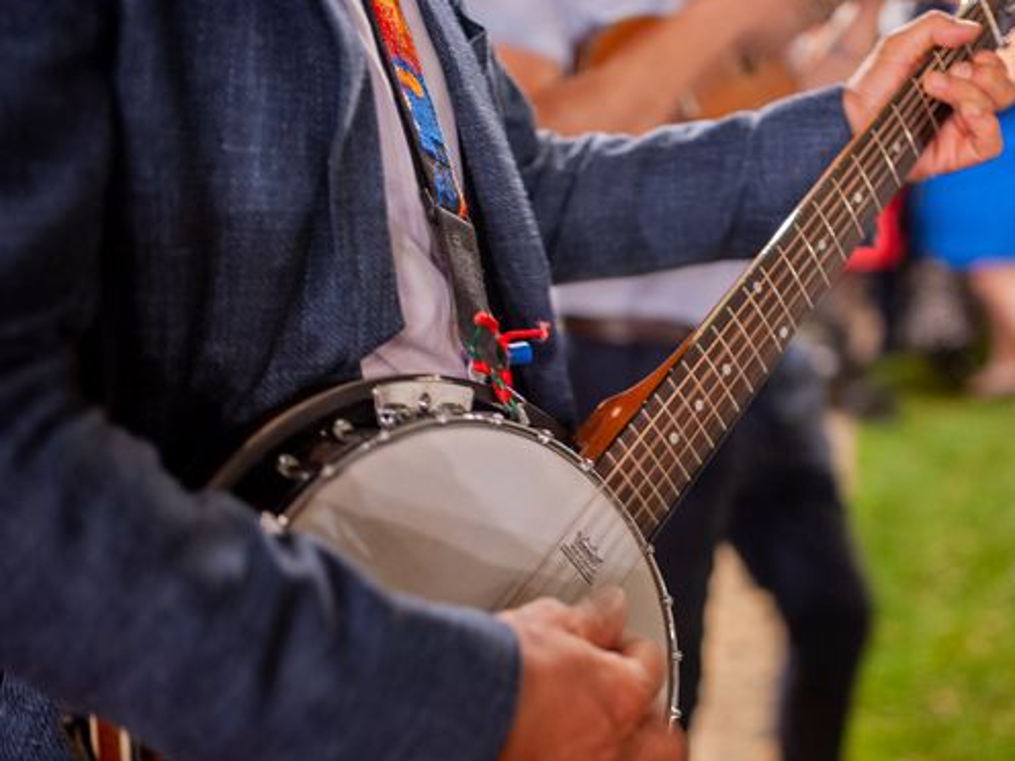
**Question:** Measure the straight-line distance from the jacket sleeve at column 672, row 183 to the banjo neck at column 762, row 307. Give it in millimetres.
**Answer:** 131 millimetres

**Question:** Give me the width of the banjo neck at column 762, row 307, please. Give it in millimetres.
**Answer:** 49 millimetres

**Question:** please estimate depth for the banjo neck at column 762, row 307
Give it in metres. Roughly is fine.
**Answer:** 1.21 metres

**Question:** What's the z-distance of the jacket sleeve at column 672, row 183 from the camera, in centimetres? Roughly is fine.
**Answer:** 128 centimetres

